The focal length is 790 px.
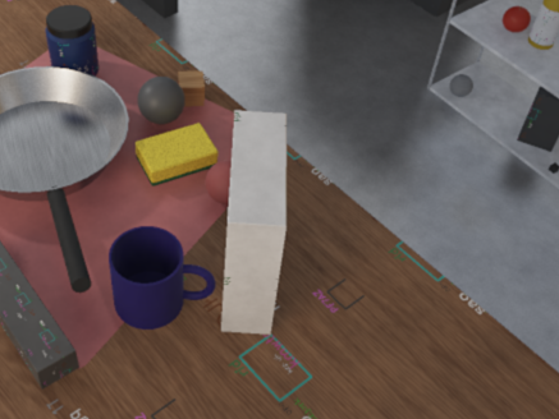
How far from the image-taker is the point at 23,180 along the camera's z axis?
1.016m

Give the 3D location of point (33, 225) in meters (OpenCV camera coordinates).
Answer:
(-0.308, 0.020, 0.975)

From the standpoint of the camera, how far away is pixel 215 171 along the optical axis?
991 mm

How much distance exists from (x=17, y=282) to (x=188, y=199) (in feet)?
0.824

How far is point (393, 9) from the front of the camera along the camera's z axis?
266.9 cm

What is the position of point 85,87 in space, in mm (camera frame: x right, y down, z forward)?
(-276, -173, 1106)

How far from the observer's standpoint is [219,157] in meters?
1.079

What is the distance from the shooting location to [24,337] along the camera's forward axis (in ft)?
2.724

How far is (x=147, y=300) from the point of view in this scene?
851 mm

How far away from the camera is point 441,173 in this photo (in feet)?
7.191

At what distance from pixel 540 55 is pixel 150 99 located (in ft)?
4.616

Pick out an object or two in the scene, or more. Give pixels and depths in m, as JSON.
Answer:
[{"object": "ball", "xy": [161, 100], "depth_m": 1.062}, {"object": "cube", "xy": [192, 87], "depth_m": 1.114}, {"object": "box", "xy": [22, 313], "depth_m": 0.849}, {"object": "sponge", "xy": [175, 153], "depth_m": 1.036}]

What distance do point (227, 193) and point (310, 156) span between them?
3.996 ft

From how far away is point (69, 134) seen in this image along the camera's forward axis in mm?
1078
